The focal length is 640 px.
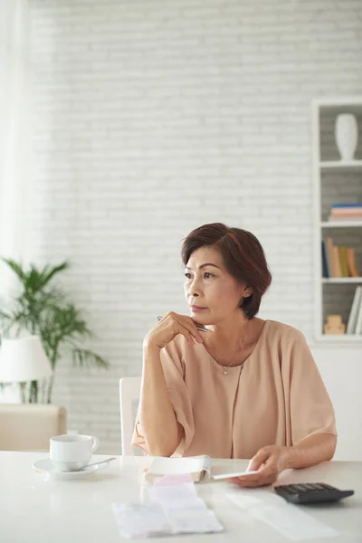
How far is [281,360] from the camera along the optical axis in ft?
5.91

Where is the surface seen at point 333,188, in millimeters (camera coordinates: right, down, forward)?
(944, -513, 3945)

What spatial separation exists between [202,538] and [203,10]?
12.1ft

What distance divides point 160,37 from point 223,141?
2.59ft

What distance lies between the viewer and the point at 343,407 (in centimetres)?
351

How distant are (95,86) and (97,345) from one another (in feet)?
5.51

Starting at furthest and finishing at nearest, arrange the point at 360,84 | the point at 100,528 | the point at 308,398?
the point at 360,84 → the point at 308,398 → the point at 100,528

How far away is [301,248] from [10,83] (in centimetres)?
206

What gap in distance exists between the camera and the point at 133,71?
4109mm

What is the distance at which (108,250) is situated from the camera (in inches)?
162

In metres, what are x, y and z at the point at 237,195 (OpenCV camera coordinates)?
(0.36, -0.48, 4.02)

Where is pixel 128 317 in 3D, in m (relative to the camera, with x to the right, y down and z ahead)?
(-0.34, 0.29, 4.10)

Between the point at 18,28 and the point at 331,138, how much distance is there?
6.81ft

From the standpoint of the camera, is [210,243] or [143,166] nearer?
[210,243]

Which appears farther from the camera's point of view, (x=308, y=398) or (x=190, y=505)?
(x=308, y=398)

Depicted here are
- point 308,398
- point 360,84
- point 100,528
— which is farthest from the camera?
point 360,84

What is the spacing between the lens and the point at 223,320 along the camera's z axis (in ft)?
6.16

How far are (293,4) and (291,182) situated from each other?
1.11 m

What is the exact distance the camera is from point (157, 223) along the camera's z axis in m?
4.08

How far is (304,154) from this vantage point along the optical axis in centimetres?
398

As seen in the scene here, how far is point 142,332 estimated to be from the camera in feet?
13.4

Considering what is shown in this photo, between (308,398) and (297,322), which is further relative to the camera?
(297,322)

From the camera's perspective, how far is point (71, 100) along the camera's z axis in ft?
13.7
